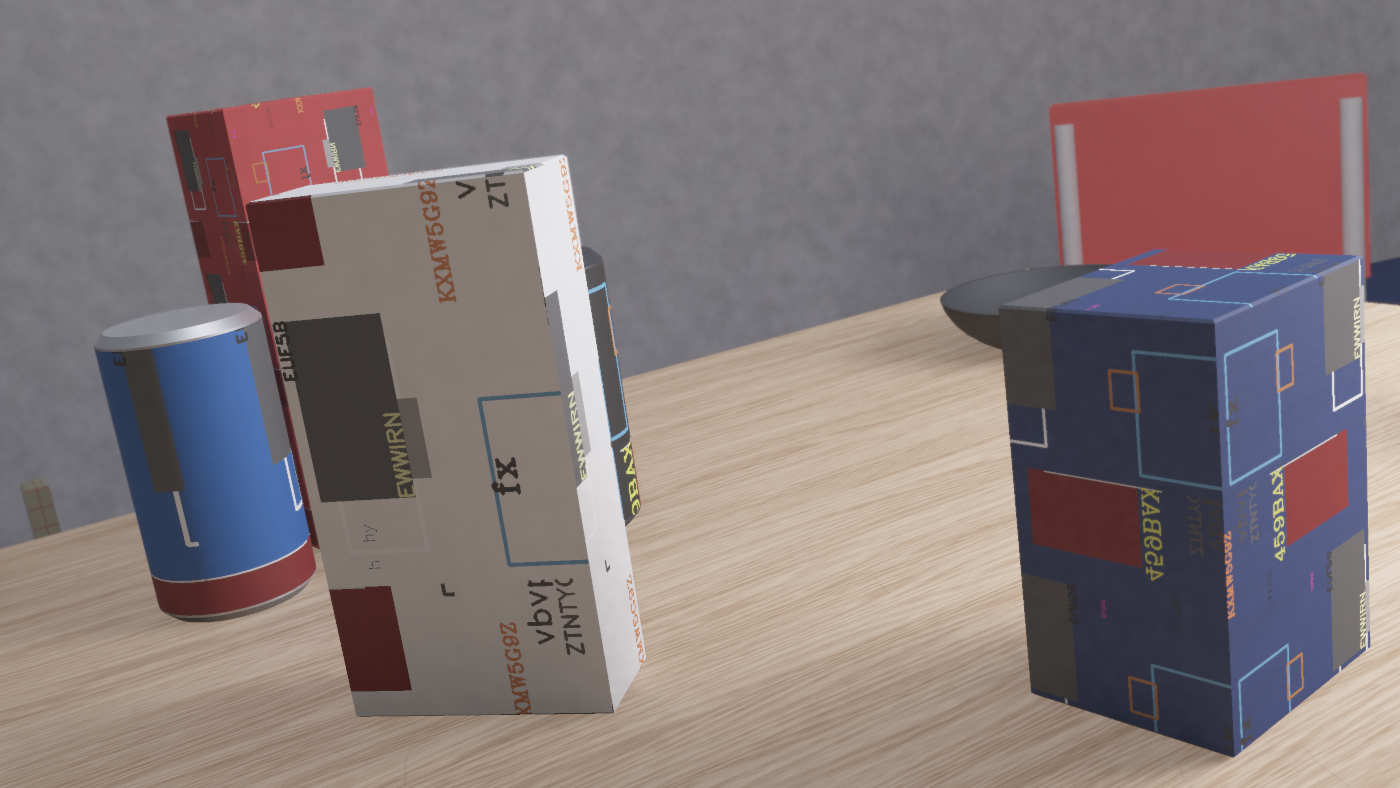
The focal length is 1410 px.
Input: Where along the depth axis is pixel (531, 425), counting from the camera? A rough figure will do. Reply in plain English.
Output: Close to 43 cm.
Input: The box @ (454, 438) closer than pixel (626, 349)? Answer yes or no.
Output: yes
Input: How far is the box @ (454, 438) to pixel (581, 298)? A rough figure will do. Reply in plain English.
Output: 6 cm
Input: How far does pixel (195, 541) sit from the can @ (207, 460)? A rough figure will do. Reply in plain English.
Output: ~3 cm
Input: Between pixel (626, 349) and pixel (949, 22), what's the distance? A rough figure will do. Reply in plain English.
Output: 128 cm
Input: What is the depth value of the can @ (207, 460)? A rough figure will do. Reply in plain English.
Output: The can @ (207, 460) sits about 56 cm away.
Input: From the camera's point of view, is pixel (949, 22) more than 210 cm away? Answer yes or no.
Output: yes
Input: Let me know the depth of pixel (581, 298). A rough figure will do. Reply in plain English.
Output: It's about 45 cm away.
